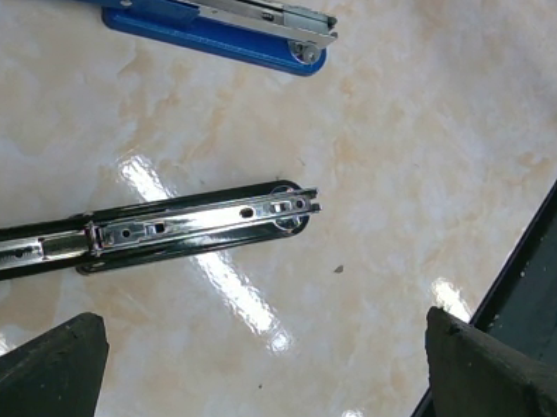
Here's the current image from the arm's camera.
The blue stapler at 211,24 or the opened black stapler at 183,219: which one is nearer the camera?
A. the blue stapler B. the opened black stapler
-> B
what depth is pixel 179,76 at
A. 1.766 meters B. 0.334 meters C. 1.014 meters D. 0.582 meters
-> B
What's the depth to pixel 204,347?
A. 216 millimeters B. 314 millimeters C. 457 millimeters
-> B
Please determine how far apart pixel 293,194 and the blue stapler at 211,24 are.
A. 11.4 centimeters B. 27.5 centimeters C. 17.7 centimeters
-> A
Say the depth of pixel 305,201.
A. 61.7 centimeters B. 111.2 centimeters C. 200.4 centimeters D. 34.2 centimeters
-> D
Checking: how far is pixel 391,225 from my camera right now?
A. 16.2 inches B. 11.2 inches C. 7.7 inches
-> A
